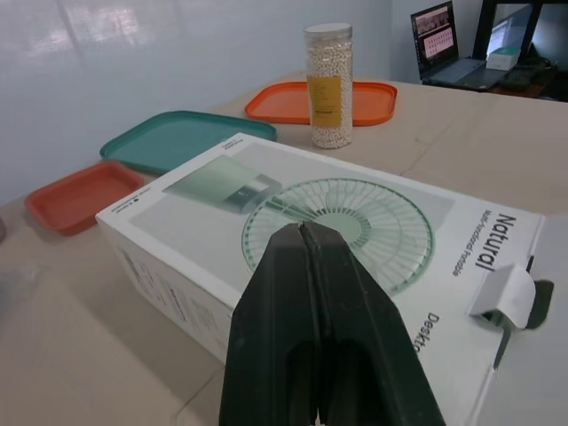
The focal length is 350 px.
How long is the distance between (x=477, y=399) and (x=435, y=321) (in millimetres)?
37

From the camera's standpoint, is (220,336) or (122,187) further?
(122,187)

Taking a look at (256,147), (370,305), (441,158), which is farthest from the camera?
(441,158)

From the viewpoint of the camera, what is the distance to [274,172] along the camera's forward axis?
0.874 ft

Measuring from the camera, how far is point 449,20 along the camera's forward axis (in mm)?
1291

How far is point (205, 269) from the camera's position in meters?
0.20

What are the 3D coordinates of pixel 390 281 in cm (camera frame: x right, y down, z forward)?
(5.5, 3.5, 18.2)

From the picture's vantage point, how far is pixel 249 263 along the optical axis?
197mm

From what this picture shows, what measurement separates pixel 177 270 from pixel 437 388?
14.2 centimetres

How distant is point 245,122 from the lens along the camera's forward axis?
0.56 metres

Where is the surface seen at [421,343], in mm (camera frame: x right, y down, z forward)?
(60, 57, 154)

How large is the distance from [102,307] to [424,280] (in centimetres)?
26.0

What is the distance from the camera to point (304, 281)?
67mm

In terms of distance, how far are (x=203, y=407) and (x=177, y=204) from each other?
0.445ft

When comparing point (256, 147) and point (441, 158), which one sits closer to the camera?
point (256, 147)

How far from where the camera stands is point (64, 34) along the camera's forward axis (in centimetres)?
52.6

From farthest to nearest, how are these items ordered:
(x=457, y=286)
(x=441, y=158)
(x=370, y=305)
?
(x=441, y=158) > (x=457, y=286) > (x=370, y=305)

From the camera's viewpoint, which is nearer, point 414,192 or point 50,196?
point 414,192

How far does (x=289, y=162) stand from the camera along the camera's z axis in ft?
0.91

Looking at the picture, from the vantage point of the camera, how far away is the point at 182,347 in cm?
25.8

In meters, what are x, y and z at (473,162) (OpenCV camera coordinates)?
(0.226, -0.061, 0.416)

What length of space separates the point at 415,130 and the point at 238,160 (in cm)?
31.4

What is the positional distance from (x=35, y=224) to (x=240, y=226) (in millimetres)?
336
